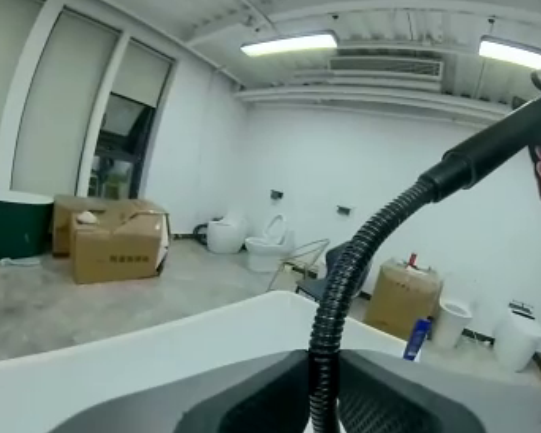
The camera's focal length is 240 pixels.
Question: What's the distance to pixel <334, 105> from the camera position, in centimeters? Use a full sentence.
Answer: The distance from the camera to pixel <334, 105> is 314.3 centimeters.

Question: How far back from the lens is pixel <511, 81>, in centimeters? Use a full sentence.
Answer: From where the picture was taken, pixel <511, 81> is about 151.1 centimeters away.

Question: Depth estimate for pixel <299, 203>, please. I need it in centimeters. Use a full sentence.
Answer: In this image, the depth of pixel <299, 203> is roughly 348.2 centimeters.

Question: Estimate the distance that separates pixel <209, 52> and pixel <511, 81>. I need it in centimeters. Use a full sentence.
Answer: Pixel <511, 81> lies at a distance from pixel <209, 52> of about 371.8 centimeters.

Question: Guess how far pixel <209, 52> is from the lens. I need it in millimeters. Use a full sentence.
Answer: Along the camera's viewing axis, pixel <209, 52> is 3069 millimeters out.

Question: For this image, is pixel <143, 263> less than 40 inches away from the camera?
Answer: No.

